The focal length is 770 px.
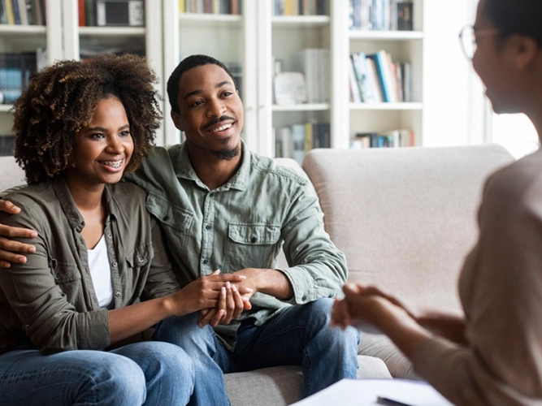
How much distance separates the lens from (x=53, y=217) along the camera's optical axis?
1.57m

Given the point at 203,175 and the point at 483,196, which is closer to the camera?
the point at 483,196

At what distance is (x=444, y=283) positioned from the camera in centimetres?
219

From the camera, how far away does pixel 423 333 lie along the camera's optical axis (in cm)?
85

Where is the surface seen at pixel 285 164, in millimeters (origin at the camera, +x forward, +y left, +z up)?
(2230, -43, 112)

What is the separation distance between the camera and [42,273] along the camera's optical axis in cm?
150

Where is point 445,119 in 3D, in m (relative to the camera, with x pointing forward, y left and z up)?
(3.84, -0.88, 0.42)

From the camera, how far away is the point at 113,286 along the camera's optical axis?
166cm

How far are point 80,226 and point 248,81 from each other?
2.04 m

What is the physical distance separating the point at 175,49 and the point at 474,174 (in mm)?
1682

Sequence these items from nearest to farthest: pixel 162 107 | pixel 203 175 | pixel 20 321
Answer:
pixel 20 321
pixel 203 175
pixel 162 107

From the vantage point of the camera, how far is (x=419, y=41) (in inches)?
146

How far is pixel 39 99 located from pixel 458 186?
123 cm

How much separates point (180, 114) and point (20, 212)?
0.57 metres

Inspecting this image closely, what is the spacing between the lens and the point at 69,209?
1.61 metres

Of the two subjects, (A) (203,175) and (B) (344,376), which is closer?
(B) (344,376)

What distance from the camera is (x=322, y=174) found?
7.25 feet

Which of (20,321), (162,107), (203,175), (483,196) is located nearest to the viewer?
(483,196)

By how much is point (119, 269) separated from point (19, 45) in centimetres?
213

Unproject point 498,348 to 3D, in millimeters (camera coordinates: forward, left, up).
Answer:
(707, -210, -135)

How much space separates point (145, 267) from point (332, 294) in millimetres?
432

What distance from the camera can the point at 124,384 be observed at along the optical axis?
4.54 feet

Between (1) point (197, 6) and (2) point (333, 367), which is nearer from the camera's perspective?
(2) point (333, 367)
